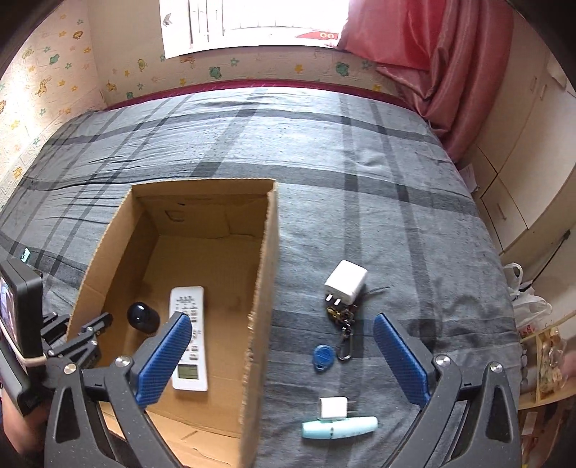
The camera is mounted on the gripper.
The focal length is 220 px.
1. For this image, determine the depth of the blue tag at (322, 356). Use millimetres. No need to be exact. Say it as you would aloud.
Two hundred forty-five millimetres
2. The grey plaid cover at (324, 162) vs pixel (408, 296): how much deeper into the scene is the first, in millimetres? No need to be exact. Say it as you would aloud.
One hundred seventy millimetres
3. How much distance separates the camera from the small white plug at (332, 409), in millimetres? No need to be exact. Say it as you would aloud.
One hundred ninety-four millimetres
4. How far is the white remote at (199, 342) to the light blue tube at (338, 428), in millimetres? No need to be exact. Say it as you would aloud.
One hundred ninety-one millimetres
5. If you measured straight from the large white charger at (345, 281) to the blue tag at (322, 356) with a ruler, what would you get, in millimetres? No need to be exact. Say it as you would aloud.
One hundred one millimetres
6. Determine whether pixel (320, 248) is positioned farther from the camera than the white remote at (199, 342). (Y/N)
Y
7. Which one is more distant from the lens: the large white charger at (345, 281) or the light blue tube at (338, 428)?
The large white charger
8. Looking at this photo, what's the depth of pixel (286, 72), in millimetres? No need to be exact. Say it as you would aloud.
Nine hundred fourteen millimetres
